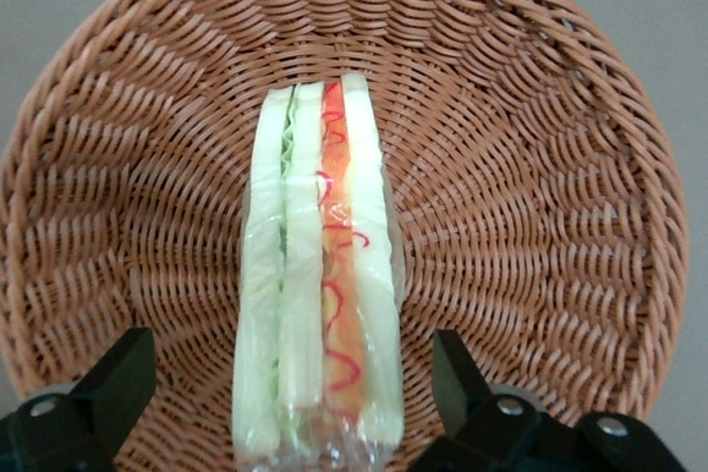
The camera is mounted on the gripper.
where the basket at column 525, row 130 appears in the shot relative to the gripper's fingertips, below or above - above
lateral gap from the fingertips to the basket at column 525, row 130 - right: 4 inches
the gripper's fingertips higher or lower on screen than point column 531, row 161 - lower
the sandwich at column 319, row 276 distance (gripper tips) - 1 inch
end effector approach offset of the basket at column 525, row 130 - 3 inches
